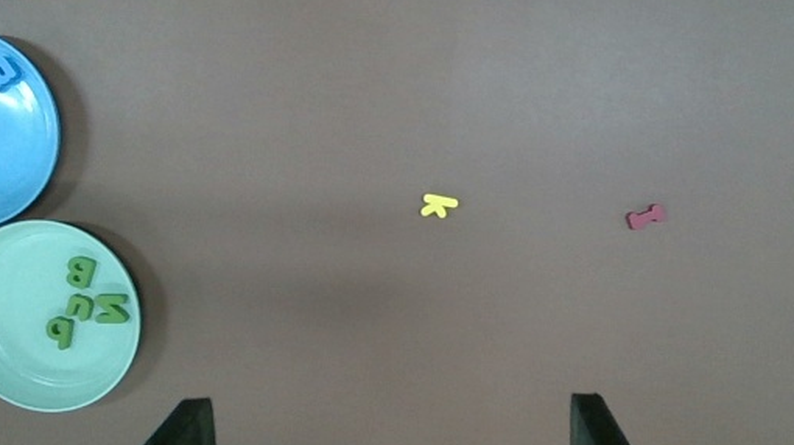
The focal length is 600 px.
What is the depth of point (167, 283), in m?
0.617
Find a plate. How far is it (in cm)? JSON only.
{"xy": [28, 274], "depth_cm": 62.0}
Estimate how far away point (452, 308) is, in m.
0.602
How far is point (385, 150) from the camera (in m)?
0.592
